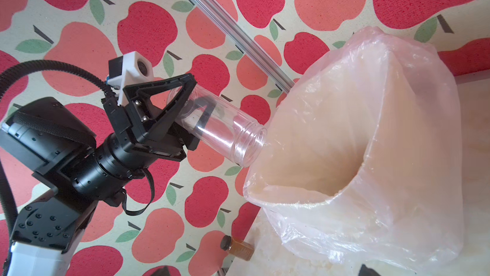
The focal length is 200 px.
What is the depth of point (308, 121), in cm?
33.8
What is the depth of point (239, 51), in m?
0.71
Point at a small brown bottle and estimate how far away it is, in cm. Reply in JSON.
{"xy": [238, 248], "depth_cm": 64.7}
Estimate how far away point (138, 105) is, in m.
0.20
